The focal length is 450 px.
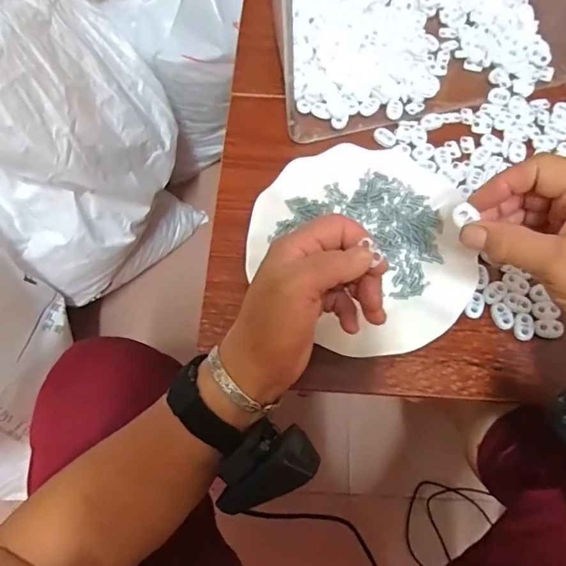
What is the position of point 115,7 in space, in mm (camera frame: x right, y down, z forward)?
(-276, -456, 744)

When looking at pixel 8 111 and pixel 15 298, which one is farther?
pixel 15 298

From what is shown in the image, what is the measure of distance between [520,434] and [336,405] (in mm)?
452

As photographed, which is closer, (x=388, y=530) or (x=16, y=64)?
(x=16, y=64)

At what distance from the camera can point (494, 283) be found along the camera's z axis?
375mm

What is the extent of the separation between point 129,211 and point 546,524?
0.650 meters

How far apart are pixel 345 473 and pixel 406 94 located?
0.662 m

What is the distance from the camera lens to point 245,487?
0.273 meters

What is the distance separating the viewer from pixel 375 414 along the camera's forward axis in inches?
33.13

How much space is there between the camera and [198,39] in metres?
0.717

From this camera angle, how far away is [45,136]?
1.755 feet

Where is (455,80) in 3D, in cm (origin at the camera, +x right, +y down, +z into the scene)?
(17.3, -20.4, 45.2)

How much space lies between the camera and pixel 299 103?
0.431m

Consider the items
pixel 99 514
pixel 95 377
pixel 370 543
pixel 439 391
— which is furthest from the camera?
pixel 370 543

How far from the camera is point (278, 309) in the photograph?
24.8 centimetres

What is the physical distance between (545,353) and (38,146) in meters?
0.571

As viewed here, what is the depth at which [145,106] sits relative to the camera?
0.693 metres

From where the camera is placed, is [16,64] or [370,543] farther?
[370,543]

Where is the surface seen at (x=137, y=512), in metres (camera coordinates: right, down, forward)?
(-0.091, 0.144, 0.281)

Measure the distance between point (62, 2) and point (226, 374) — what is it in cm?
59.0

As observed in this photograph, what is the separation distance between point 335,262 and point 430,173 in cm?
19.9

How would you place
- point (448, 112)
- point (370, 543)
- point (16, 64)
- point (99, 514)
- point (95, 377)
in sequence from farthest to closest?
point (370, 543), point (16, 64), point (448, 112), point (95, 377), point (99, 514)

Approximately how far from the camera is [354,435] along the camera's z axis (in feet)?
2.757
